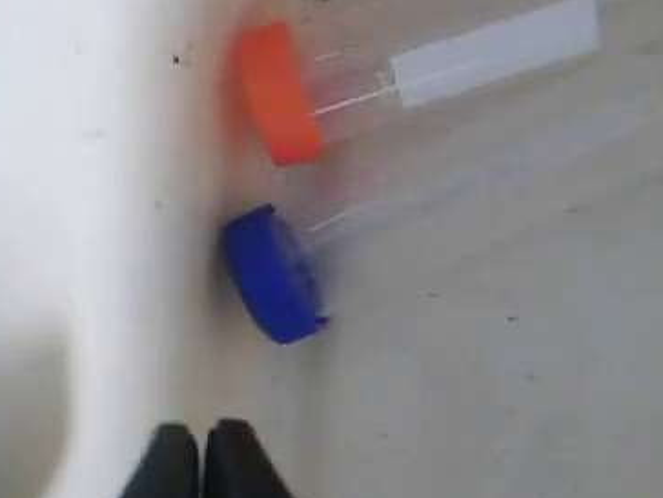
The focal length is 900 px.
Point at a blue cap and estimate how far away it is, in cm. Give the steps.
Pixel: (272, 270)
Edge pixels: (244, 216), (304, 337)
Span in pixels = √((304 - 244)² + (337 - 216)²) = 135 px
True span ≈ 3.2 cm
Depth = focal length · true span / span in pixels = 900 · 3.2 / 135 = 21.3 cm
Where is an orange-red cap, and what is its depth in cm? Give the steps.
Pixel: (268, 68)
Edge pixels: (256, 27), (295, 162)
Span in pixels = √((295 - 256)² + (162 - 27)²) = 141 px
True span ≈ 3.2 cm
Depth = focal length · true span / span in pixels = 900 · 3.2 / 141 = 20.4 cm
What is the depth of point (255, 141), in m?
0.22
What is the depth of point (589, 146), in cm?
21.4
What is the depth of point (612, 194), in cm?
21.4
